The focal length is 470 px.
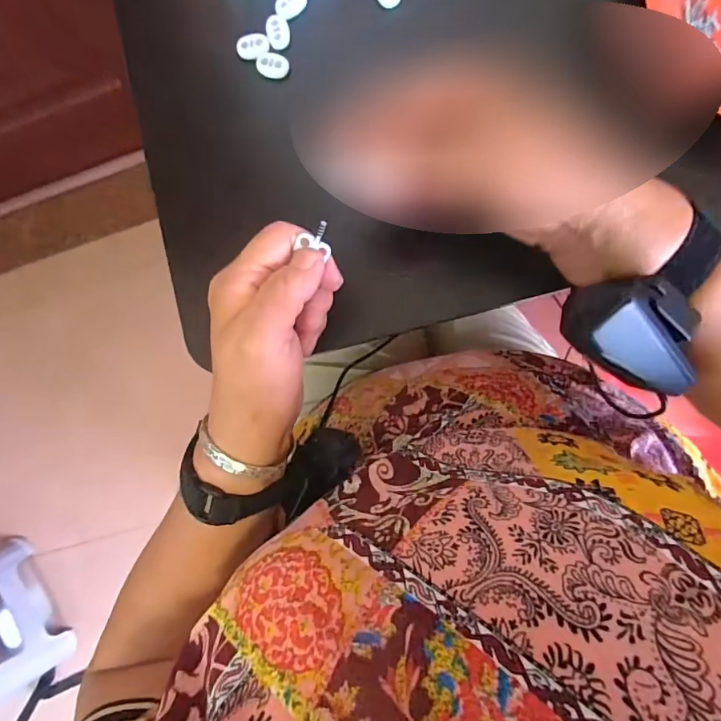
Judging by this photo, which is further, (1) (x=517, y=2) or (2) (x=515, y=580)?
(1) (x=517, y=2)

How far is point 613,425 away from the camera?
337 mm

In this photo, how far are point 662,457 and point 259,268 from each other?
0.998ft

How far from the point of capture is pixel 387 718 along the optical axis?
0.164m

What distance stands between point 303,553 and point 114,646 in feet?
0.566

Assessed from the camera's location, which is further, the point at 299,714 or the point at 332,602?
the point at 332,602

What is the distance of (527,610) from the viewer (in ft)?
0.580

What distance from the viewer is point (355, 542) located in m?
0.218

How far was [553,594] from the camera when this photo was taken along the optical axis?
17.8cm

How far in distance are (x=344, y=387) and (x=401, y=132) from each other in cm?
23.4

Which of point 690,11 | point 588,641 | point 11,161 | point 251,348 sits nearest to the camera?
point 588,641

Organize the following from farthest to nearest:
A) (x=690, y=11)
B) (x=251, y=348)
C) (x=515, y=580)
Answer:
(x=690, y=11) → (x=251, y=348) → (x=515, y=580)

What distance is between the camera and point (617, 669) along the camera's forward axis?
156 millimetres

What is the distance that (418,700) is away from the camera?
0.167 metres

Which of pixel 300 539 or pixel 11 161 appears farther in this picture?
pixel 11 161

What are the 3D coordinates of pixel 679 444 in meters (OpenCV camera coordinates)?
(0.237, 0.062, 0.351)

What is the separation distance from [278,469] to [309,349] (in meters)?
0.071

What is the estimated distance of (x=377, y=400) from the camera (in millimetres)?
371

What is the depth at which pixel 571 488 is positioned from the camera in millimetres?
207

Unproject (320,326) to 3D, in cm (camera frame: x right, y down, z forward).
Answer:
(-2.3, -2.0, 26.9)

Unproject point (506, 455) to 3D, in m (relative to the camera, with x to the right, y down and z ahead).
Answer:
(0.079, 0.051, 0.253)

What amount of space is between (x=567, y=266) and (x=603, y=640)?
17.3 centimetres

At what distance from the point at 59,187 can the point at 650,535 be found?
1565 mm
